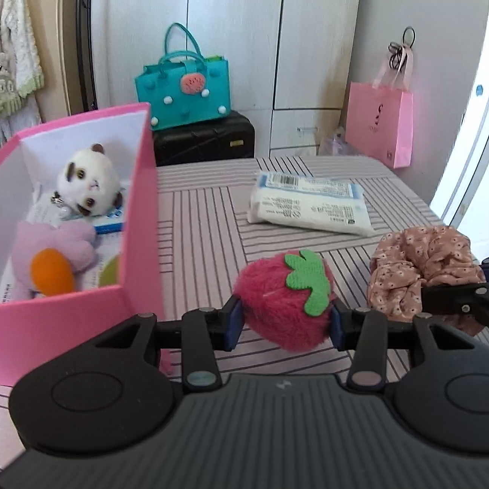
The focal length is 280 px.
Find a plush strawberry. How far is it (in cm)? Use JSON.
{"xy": [280, 301], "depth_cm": 11.7}
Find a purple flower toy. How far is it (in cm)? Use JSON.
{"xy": [77, 244], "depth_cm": 20.0}
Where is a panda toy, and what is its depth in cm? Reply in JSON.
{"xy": [88, 184], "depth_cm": 21.8}
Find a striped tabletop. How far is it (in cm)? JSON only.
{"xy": [205, 233], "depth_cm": 28.0}
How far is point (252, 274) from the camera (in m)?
0.131
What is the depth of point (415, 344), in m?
0.080
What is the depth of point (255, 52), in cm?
87.2
